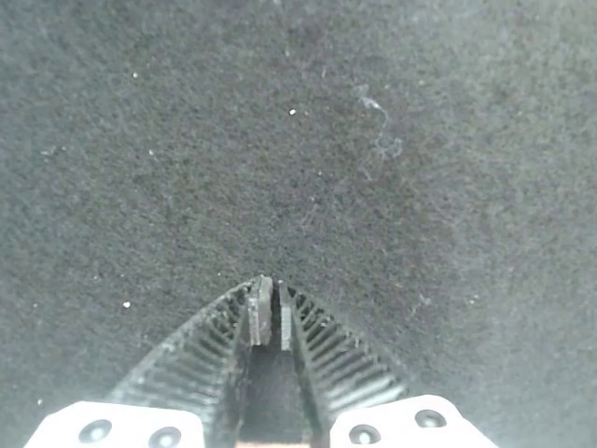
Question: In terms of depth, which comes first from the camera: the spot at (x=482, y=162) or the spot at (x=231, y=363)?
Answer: The spot at (x=231, y=363)

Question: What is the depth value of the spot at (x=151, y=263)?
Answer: 5.4 inches

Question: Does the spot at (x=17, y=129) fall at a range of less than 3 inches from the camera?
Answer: No

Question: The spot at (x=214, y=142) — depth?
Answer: 5.3 inches

